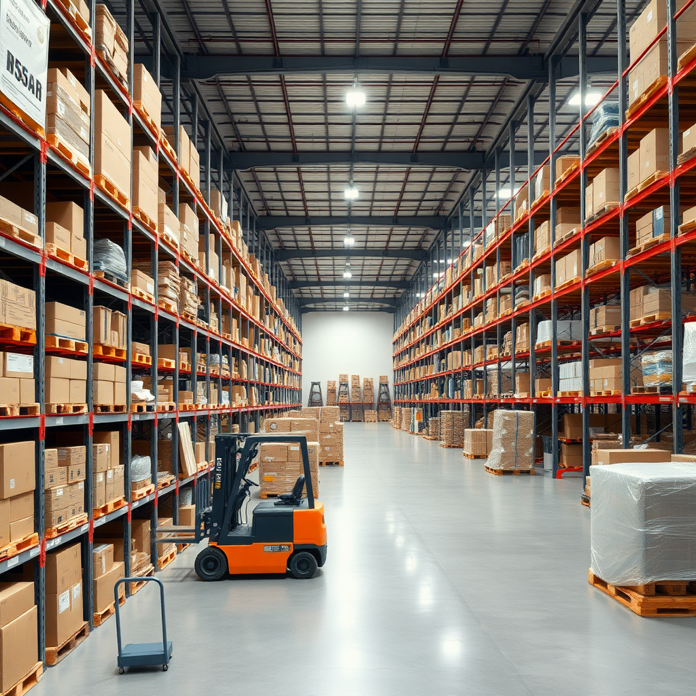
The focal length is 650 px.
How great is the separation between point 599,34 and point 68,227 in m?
10.7

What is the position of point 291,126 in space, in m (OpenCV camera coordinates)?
(-1.34, -5.22, 15.34)

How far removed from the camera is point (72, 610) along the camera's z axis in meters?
4.29

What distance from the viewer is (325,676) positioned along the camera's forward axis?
3.65 metres

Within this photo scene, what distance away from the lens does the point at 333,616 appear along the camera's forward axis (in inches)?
186

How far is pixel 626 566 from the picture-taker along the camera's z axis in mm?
4887

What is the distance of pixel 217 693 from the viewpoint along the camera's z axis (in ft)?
11.4

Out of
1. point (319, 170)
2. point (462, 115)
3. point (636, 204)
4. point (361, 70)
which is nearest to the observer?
point (636, 204)

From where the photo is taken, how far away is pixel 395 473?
13414 mm

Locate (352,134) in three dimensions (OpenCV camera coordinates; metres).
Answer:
(0.11, -5.21, 15.87)

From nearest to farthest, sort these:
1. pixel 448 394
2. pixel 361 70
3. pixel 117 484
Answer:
pixel 117 484 → pixel 361 70 → pixel 448 394

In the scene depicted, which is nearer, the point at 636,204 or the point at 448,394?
the point at 636,204

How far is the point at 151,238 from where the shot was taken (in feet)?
22.5

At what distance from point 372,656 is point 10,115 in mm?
3787

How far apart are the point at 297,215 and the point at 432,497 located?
14949 millimetres

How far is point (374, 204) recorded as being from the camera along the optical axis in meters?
21.8

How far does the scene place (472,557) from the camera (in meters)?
6.41

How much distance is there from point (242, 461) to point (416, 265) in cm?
2678

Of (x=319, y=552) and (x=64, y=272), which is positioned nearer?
(x=64, y=272)

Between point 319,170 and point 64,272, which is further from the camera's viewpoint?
point 319,170

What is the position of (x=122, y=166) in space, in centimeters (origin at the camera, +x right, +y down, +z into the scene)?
(-201, -162, 580)

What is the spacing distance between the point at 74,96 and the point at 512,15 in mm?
8717

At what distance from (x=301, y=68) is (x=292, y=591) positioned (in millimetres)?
9724
